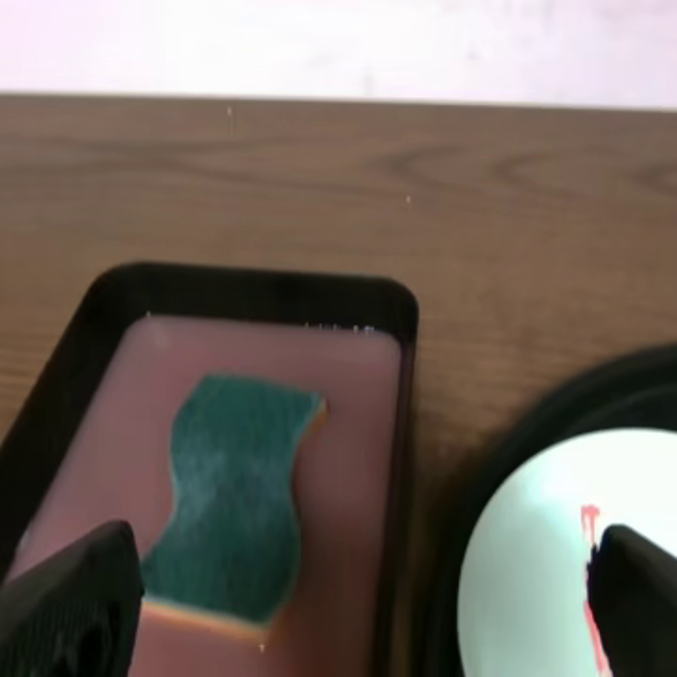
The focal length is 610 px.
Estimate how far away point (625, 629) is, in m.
0.085
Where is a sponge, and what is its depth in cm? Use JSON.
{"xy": [220, 563], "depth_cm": 25.2}
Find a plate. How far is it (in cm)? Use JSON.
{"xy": [655, 480], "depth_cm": 29.4}
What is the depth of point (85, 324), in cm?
33.6
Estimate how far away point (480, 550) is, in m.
0.268
